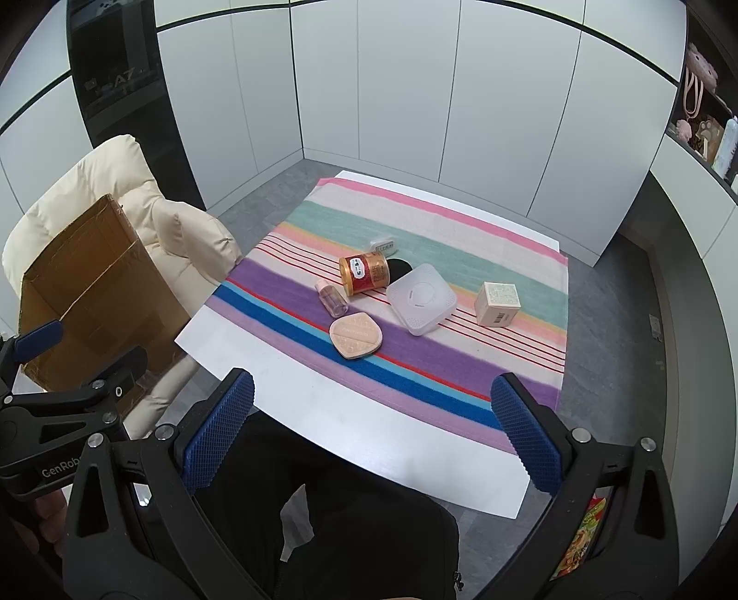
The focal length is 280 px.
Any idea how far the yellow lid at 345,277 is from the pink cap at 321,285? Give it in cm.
4.1cm

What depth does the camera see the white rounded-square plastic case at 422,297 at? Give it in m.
0.380m

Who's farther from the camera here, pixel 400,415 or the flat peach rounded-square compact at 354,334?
the flat peach rounded-square compact at 354,334

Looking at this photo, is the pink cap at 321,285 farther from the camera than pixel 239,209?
nope

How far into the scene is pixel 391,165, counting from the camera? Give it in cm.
139.7cm

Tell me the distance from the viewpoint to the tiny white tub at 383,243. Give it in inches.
18.0in

